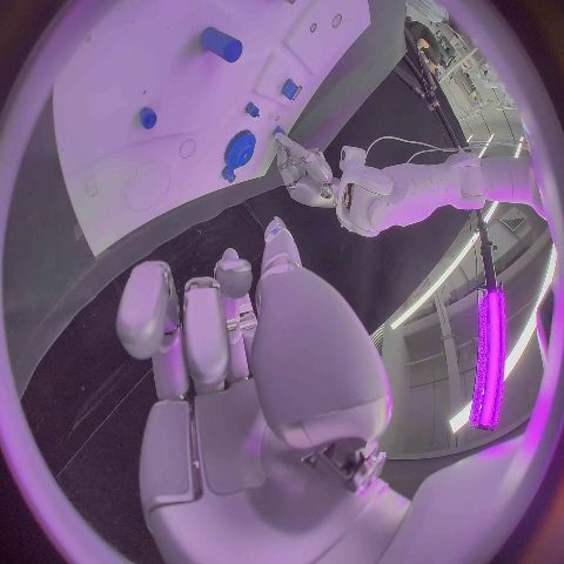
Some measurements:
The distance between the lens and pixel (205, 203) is 11 inches.
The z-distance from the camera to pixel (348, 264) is 40 inches.
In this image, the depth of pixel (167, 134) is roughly 4 inches.
